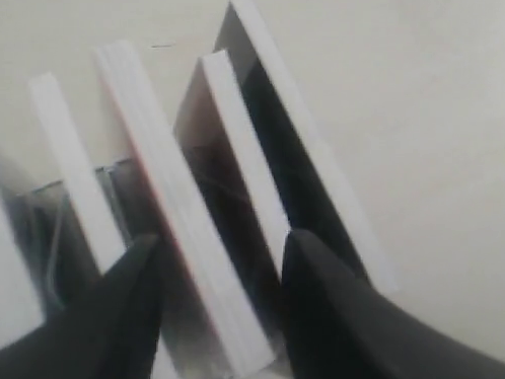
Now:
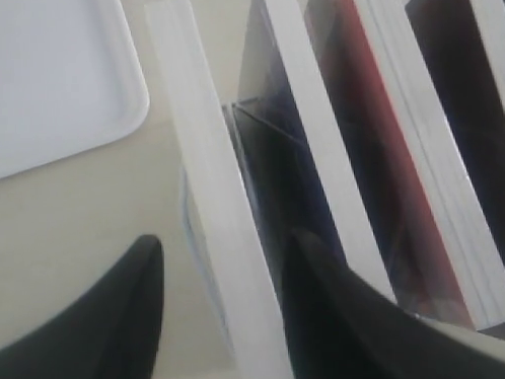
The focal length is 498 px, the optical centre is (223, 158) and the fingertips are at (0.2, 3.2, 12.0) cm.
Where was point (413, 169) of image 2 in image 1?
[180, 252]
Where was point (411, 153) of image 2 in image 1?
[176, 236]
